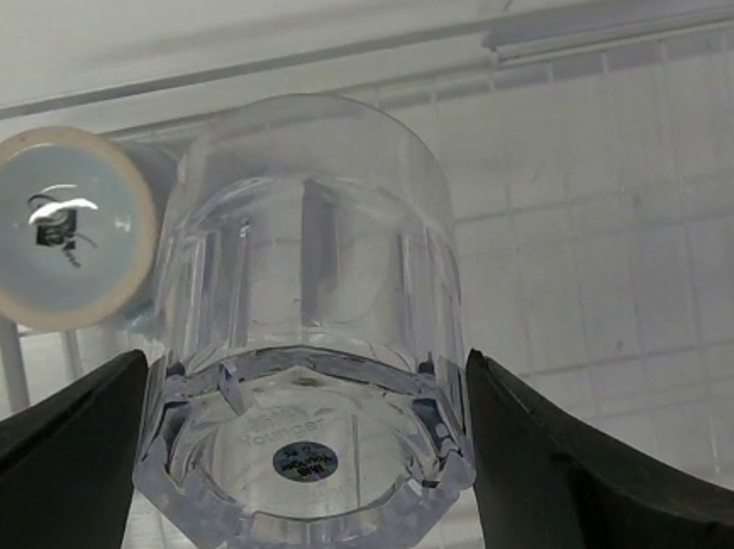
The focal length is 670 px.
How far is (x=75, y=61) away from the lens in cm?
34.1

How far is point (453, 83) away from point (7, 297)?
0.785ft

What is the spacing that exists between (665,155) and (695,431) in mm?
147

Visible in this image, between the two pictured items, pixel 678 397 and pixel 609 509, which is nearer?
pixel 609 509

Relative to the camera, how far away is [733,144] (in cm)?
35.5

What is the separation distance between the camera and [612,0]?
25.0 cm

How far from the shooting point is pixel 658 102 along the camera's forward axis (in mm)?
353

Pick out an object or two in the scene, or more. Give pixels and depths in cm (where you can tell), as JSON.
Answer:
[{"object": "held glass", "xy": [307, 295]}, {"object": "racked mug", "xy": [58, 249], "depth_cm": 21.4}]

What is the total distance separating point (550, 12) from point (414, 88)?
0.110 m

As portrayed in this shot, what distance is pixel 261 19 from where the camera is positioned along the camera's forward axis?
1.128ft

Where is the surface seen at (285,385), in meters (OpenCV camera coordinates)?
(-0.015, 0.021, 0.124)

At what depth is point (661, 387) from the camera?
1.172 feet

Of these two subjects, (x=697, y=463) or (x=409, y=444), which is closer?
(x=409, y=444)

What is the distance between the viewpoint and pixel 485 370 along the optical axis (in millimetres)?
133

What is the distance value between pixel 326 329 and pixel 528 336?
0.806ft

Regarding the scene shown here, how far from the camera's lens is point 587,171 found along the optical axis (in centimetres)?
35.3

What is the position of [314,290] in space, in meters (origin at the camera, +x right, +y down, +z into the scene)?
(-0.011, 0.003, 0.131)

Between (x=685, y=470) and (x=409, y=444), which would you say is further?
(x=685, y=470)
